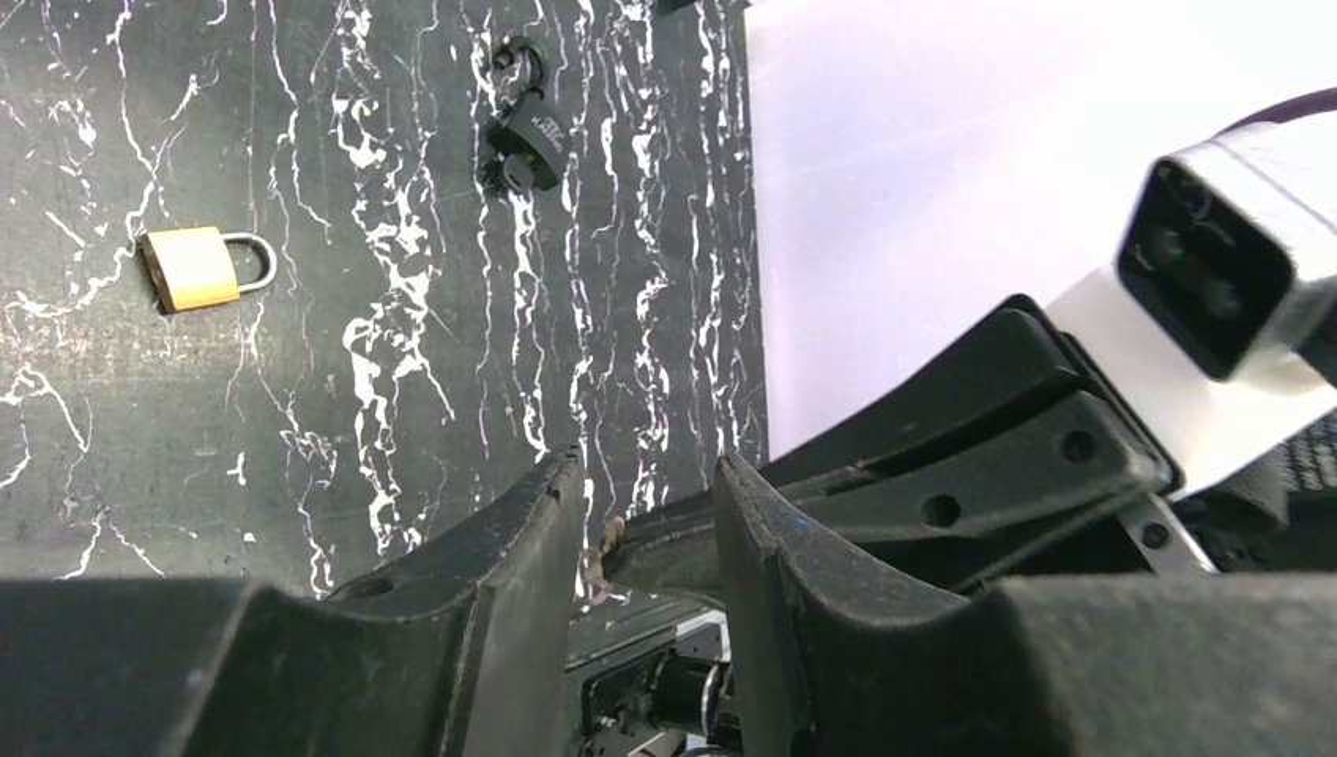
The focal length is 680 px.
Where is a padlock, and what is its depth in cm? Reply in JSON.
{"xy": [188, 256], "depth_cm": 31.4}
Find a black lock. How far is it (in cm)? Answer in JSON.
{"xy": [532, 134], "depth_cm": 48.7}
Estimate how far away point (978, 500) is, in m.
0.16
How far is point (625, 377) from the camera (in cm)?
60.1
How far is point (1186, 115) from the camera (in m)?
0.63
